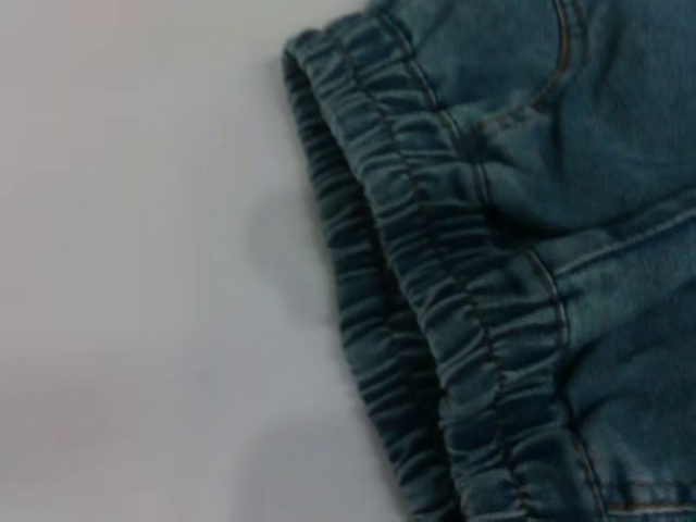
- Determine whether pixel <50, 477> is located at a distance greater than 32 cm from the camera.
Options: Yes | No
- No
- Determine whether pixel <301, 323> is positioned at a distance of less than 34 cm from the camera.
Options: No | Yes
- Yes
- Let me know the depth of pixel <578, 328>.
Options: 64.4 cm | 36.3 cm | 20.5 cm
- 20.5 cm
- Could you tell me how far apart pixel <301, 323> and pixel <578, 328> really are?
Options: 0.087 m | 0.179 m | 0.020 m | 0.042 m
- 0.087 m
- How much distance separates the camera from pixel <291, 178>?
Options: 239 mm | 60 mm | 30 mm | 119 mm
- 239 mm
